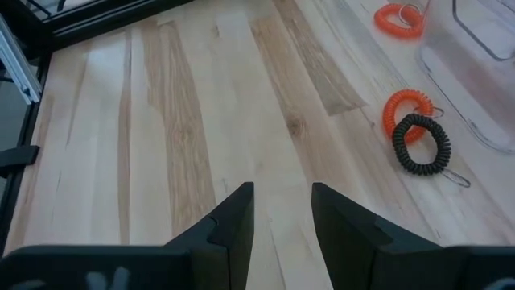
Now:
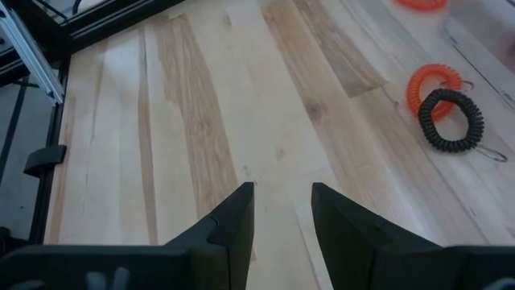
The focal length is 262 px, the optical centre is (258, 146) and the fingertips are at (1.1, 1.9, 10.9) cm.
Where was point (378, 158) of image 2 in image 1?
[353, 177]
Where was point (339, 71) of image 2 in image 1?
[321, 89]
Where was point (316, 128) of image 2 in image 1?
[296, 144]
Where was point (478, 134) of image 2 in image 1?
[445, 159]
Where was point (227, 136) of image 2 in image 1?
[207, 147]
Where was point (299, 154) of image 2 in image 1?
[277, 168]
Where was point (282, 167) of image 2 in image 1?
[260, 181]
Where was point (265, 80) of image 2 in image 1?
[249, 94]
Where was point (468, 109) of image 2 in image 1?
[438, 135]
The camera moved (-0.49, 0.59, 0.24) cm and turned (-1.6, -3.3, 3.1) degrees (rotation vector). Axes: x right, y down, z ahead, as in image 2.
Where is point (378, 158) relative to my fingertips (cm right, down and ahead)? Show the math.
In image 1: (353, 177)
Lens distortion: small
Corrected for the turn = (353, 177) rotated by (1.6, 3.3, -3.1) degrees = (372, 165)
Parallax in y = 165 - 158 = 7 px, too small to triangulate
Depth by eye ~ 22.7 cm
Right of the camera = (x - centre x) * depth / focal length = (378 - 258) * 22.7 / 262 = 10.4 cm
Down from the camera = (y - centre y) * depth / focal length = (158 - 146) * 22.7 / 262 = 1.0 cm
Offset = (right, down, depth) - fingertips = (10.4, 1.0, 22.7) - (1.1, 1.9, 10.9) = (9.3, -0.9, 11.8) cm
Between the fingers? no
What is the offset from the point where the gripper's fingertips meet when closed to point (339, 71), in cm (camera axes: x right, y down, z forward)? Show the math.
In image 1: (321, 89)
Lens distortion: small
Corrected for the turn = (321, 89) rotated by (1.6, 3.3, -3.1) degrees = (334, 77)
Parallax in y = 77 - 71 = 6 px, too small to triangulate
Depth by eye ~ 27.7 cm
Right of the camera ~ 8.7 cm
Down from the camera ~ -8.0 cm
Offset = (right, down, depth) - fingertips = (8.7, -8.0, 27.7) - (1.1, 1.9, 10.9) = (7.6, -9.9, 16.8) cm
Between the fingers? no
